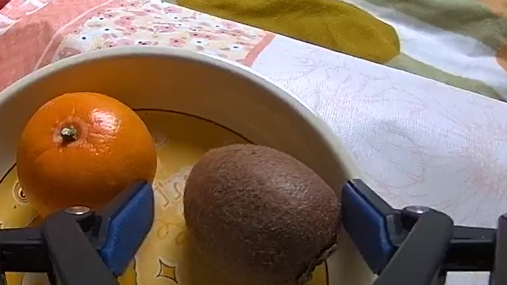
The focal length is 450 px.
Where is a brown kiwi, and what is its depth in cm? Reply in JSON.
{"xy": [258, 213], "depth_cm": 12.5}
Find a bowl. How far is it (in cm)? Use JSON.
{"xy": [222, 101], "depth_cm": 19.7}
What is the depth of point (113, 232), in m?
0.101
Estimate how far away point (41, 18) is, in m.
0.261
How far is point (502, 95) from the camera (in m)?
0.417
